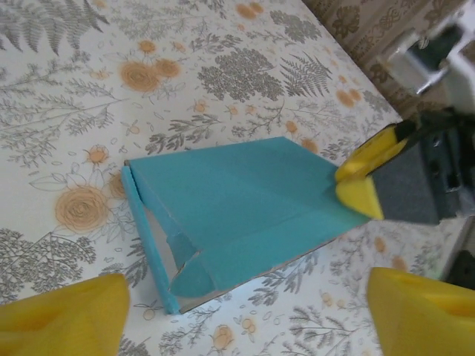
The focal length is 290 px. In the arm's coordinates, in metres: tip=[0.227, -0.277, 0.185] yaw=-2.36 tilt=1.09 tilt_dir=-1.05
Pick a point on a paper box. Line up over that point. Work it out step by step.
Paper box: pixel (225, 214)
Spot straight below the gripper: (147, 330)
Error right in the picture ~ 0.027 m
Error up in the picture ~ 0.067 m
Picture right, in the arm's axes = (cos(yaw), sin(yaw)) = (cos(-2.36), sin(-2.36)) = (-0.710, -0.704)
Picture up, in the arm's axes = (-sin(yaw), cos(yaw)) = (0.704, -0.710)
Move = error right * picture right + error up * picture up = 0.027 * (-0.710, -0.704) + 0.067 * (0.704, -0.710) = (0.028, -0.067) m
Goal = tip + move = (0.227, -0.277) + (0.028, -0.067) = (0.255, -0.344) m
Length of the move = sqrt(0.028**2 + (-0.067)**2) = 0.073 m
Lined up already (within 0.02 m)? 0.073 >= 0.02, so no
